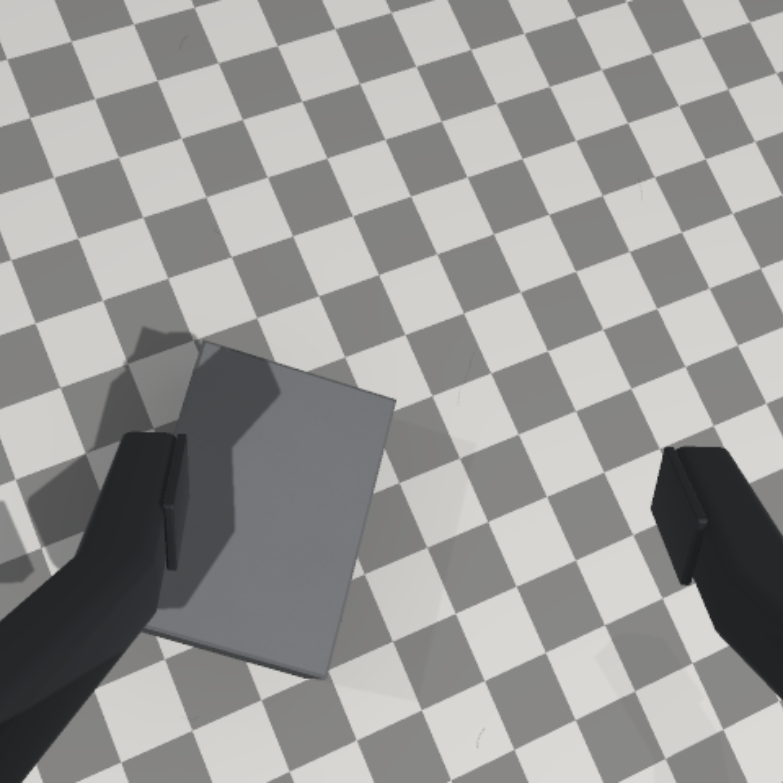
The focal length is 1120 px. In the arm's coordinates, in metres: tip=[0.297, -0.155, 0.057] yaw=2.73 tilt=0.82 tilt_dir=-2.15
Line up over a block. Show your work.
Block: at (271, 509)
Spot straight below the gripper: (299, 544)
Error right in the image ≈ -0.007 m
Error up in the image ≈ 0.008 m
Image right, in the arm's axes = (cos(yaw), sin(yaw)) = (cos(2.73), sin(2.73)) = (-0.916, 0.400)
Image up, in the arm's axes = (-sin(yaw), cos(yaw)) = (-0.400, -0.916)
Move = error right · image right + error up · image up = -0.007 · (-0.916, 0.400) + 0.008 · (-0.400, -0.916) = (0.003, -0.010) m
Goal = tip + move = (0.297, -0.155) + (0.003, -0.010) = (0.300, -0.165) m
Length of the move = √(0.003² + (-0.010)²) = 0.010 m
Lined up already (within 0.02 m)? 0.010 < 0.02, so yes
